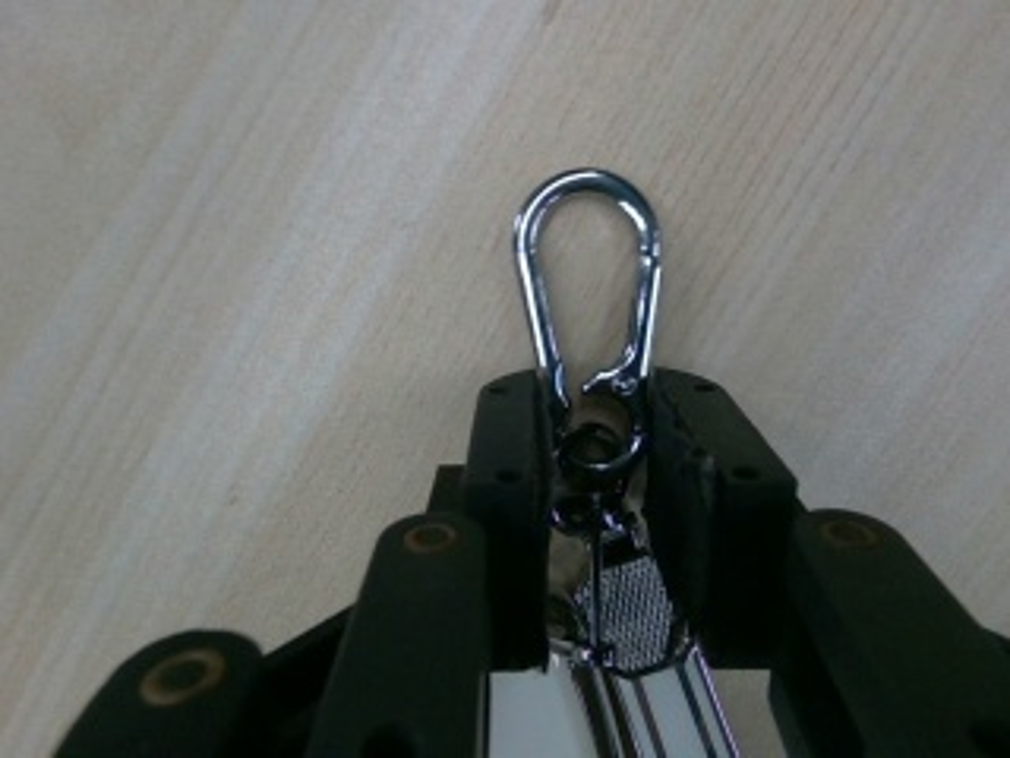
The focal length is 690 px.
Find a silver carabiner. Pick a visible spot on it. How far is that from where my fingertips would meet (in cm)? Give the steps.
Where the fingertips would meet: pixel (601, 424), depth ~ 11.4 cm
Silver carabiner: pixel (620, 383), depth ~ 9.1 cm
Forward = object depth - fingertip depth = 9.1 - 11.4 = -2.3 cm
Right of the fingertips ~ 0.1 cm
Down from the fingertips ~ -0.7 cm
Total distance = sqrt(forward**2 + right**2 + down**2) = sqrt((-2.3)**2 + 0.1**2 + (-0.7)**2) = 2.4 cm
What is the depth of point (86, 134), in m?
0.104
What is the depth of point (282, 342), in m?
0.109
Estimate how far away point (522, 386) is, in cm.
9.0
